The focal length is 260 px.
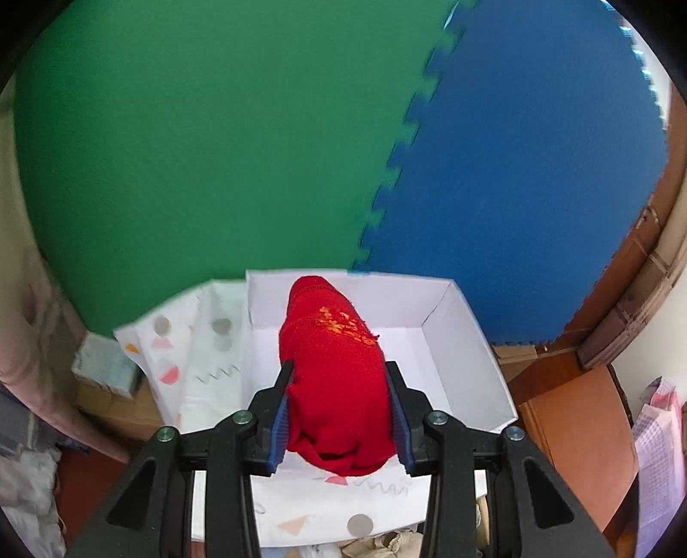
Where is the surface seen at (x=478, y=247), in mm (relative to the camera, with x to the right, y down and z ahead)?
(277, -97, 470)

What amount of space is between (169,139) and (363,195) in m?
0.296

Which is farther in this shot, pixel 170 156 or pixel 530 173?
pixel 530 173

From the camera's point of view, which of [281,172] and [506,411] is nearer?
[506,411]

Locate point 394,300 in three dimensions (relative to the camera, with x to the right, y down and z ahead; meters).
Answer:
(0.080, 0.006, 0.380)

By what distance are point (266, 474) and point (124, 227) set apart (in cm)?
45.2

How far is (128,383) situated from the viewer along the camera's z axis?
0.423m

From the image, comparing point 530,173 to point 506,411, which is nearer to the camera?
point 506,411

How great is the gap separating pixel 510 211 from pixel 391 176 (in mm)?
260

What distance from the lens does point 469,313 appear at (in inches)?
12.54

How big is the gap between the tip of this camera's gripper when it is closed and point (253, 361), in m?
0.241

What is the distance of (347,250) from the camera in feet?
1.443

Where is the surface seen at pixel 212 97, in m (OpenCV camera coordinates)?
(-0.158, -0.247, 0.229)

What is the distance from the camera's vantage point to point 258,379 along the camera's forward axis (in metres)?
0.319

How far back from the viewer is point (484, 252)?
18.95 inches

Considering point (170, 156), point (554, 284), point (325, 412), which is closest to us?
point (325, 412)

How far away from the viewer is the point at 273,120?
0.893 feet

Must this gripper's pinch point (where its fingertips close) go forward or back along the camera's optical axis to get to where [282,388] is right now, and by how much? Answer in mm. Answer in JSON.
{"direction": "back", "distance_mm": 37}

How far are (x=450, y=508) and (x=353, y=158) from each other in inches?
14.57

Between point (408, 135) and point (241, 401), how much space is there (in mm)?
407

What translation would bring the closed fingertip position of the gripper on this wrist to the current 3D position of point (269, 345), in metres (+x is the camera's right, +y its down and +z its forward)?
(-0.098, 0.035, 0.224)

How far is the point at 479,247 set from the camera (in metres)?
0.470

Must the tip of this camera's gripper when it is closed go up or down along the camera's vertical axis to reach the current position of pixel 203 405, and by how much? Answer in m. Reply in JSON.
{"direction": "down", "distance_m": 0.102}

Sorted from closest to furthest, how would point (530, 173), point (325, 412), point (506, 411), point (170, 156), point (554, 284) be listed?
point (325, 412)
point (506, 411)
point (170, 156)
point (530, 173)
point (554, 284)

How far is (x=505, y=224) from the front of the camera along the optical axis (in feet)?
1.417

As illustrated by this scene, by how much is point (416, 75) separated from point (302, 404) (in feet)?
1.226

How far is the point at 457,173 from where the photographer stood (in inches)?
13.88
